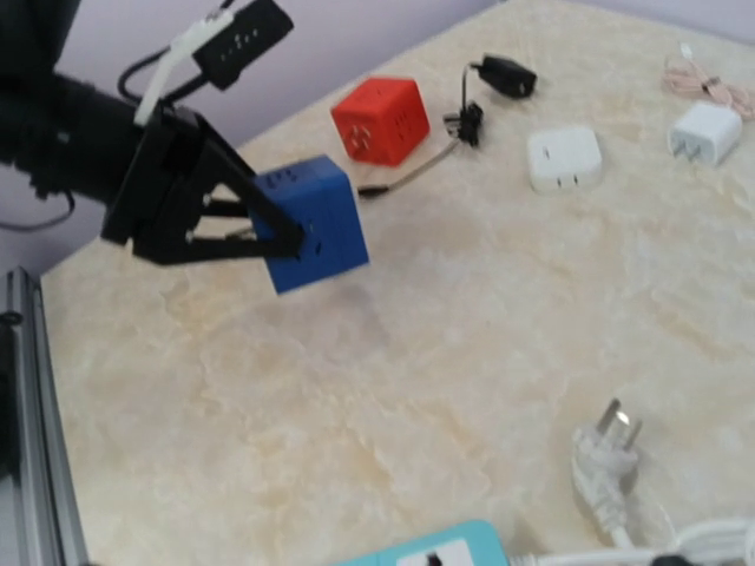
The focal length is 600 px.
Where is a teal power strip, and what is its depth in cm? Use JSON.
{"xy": [470, 543], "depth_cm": 25.5}
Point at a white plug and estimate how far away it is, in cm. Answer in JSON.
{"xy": [709, 130], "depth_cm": 40.2}
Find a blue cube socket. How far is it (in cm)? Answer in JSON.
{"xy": [310, 189], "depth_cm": 32.9}
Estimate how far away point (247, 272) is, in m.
0.496
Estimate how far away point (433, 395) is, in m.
0.354
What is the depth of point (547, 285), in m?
0.385
